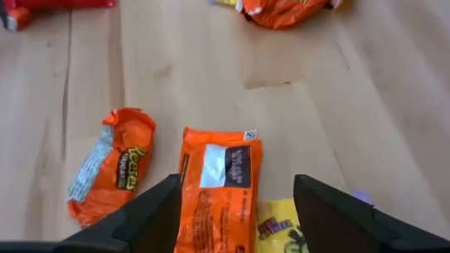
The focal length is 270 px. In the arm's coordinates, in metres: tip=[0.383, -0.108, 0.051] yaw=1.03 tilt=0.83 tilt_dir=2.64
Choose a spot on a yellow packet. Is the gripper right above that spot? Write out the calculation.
Yellow packet: at (291, 248)
Where the gripper would land: (237, 206)
Error right in the picture ≈ 0.026 m
Error up in the picture ≈ -0.020 m
Picture right, in the arm's axes = (cos(yaw), sin(yaw)) = (cos(1.03), sin(1.03)) = (0.515, 0.857)
Picture up, in the arm's axes = (-sin(yaw), cos(yaw)) = (-0.857, 0.515)
Move = error right × picture right + error up × picture up = 0.026 × (0.515, 0.857) + (-0.020) × (-0.857, 0.515) = (0.031, 0.012) m
Target = tip + move = (0.383, -0.108) + (0.031, 0.012) = (0.414, -0.096) m
Distance to move = √(0.031² + 0.012²) = 0.033 m
Lined up (within 0.02 m)? 0.033 ≥ 0.02, so no
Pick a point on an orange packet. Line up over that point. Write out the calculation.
Orange packet: at (216, 203)
Where the gripper would land: (237, 206)
Error right in the picture ≈ -0.011 m
Error up in the picture ≈ 0.003 m
Picture right, in the arm's axes = (cos(yaw), sin(yaw)) = (cos(1.03), sin(1.03)) = (0.515, 0.857)
Picture up, in the arm's axes = (-sin(yaw), cos(yaw)) = (-0.857, 0.515)
Move = error right × picture right + error up × picture up = -0.011 × (0.515, 0.857) + 0.003 × (-0.857, 0.515) = (-0.008, -0.008) m
Target = tip + move = (0.383, -0.108) + (-0.008, -0.008) = (0.375, -0.116) m
Distance to move = √((-0.008)² + (-0.008)²) = 0.011 m
Lined up to begin with (within 0.02 m)? 0.011 < 0.02, so yes
